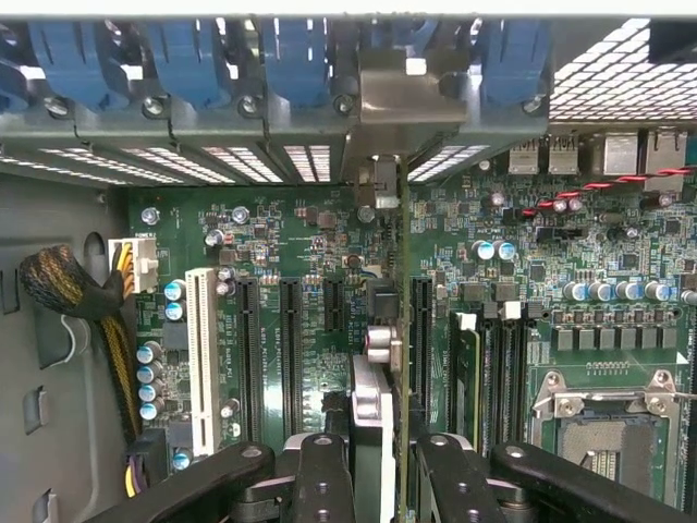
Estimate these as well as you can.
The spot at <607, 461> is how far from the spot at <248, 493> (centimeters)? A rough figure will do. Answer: Approx. 20 centimetres.
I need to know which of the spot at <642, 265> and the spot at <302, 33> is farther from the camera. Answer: The spot at <642, 265>.
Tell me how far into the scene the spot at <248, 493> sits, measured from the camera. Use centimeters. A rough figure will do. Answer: Approx. 9 centimetres.
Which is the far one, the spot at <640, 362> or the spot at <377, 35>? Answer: The spot at <640, 362>.
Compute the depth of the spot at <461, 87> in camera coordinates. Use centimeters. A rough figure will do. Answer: Approx. 9 centimetres.
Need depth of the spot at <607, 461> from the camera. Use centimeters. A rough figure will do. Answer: Approx. 22 centimetres.
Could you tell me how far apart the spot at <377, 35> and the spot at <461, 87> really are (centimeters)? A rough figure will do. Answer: Approx. 2 centimetres.
